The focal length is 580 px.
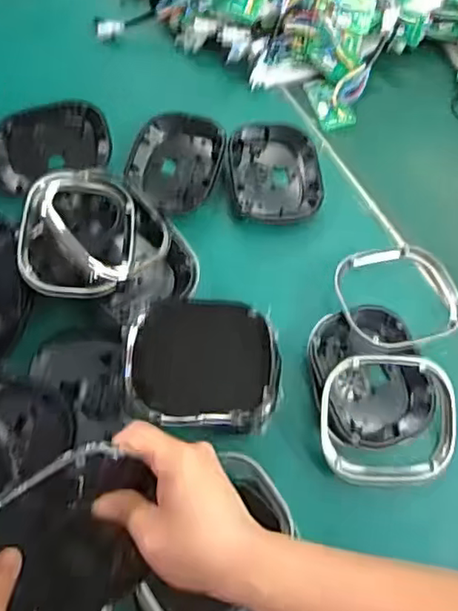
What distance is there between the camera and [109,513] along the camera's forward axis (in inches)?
17.17

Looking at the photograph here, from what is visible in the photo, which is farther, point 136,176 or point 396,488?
point 136,176

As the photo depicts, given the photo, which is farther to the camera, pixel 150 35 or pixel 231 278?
pixel 150 35

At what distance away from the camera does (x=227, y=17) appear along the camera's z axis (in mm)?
746

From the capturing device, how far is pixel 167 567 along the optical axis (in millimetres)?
409

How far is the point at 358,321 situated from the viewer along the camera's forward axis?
2.208 feet

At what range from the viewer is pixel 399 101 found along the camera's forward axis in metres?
0.840

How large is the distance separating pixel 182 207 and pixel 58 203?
15.1cm

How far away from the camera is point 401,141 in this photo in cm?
86.8

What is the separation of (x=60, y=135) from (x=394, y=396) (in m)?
0.516

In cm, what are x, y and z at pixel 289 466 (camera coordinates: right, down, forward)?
(6.4, 15.5, 64.0)

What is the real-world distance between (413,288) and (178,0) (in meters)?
0.504

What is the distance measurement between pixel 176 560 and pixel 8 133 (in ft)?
1.836

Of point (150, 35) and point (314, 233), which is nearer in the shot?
point (314, 233)

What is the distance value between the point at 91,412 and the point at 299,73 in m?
0.506

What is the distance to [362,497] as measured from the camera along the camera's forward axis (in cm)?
64.3

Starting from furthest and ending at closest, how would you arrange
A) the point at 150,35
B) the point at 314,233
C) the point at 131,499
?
1. the point at 150,35
2. the point at 314,233
3. the point at 131,499

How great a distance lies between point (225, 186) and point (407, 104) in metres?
0.340

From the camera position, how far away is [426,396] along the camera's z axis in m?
0.651

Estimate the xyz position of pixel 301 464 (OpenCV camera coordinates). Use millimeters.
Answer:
(77, 155, 644)

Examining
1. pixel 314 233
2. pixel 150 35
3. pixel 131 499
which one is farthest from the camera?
pixel 150 35

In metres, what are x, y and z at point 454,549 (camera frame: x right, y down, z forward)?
(0.227, 0.234, 0.634)

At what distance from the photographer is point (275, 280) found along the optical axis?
2.323 feet
